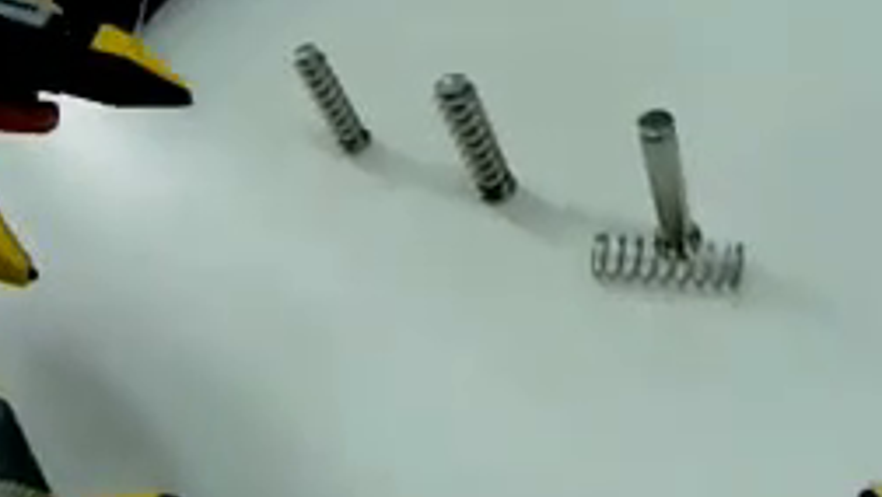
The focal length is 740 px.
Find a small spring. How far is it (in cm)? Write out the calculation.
Position in the image: (628, 260)
Edges: (592, 258), (742, 269)
Size in pixels = √((742 - 592)² + (269 - 258)²) = 150 px
Real size ≈ 5.4 cm
Distance = focal length × real size / size in pixels = 740 × 5.4 / 150 = 26.6 cm
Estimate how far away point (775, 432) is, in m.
0.197
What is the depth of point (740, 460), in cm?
19.4
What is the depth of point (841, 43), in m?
0.309
